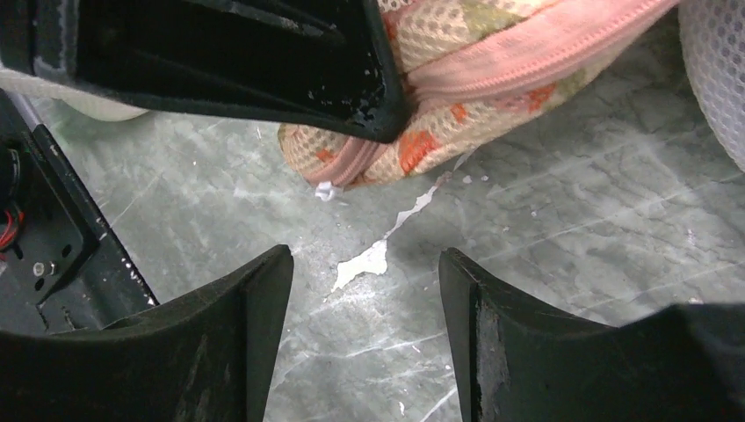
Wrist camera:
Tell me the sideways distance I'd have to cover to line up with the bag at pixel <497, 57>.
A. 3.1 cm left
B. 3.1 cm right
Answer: B
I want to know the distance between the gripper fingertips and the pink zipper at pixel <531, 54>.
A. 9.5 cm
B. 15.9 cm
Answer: A
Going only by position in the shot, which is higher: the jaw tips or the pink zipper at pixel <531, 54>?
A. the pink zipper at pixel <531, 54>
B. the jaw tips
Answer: A
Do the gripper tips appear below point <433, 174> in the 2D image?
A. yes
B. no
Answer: A
